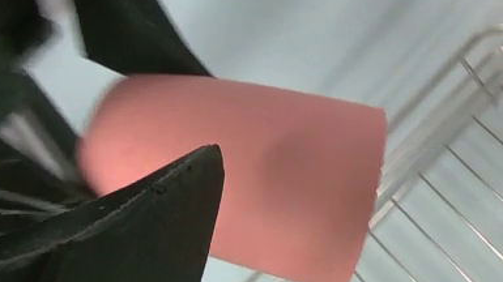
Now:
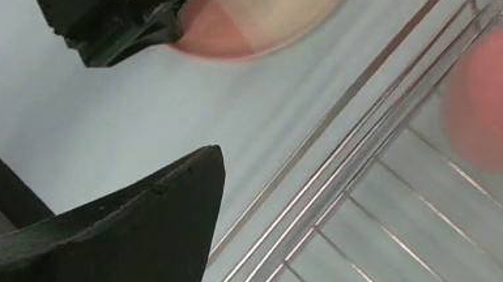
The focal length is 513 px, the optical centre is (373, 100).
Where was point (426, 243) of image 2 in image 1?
[435, 279]
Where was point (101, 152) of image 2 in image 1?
hidden
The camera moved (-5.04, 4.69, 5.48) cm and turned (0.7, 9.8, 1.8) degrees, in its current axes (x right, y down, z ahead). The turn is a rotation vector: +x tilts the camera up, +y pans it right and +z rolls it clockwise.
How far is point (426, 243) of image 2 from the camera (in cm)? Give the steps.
In image 1: (435, 279)
Lens distortion: small
Corrected for the turn = (435, 279) rotated by (-0.7, -9.8, -1.8) degrees = (353, 284)
Parallax in x = 353 - 426 = -73 px
Pixels from centre = 353 - 373 = -20 px
Depth = (focal length · move right - pixels from centre · move ahead) / parallax = (513 · (-5.04) - (-20) · 5.48) / (-73) = (-2585.52 - (-109.6)) / (-73) = -2475.92 / (-73) = 33.9 cm
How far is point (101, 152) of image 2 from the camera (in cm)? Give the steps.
In image 1: hidden, so can't triangulate
Estimated depth ≈ 38.8 cm
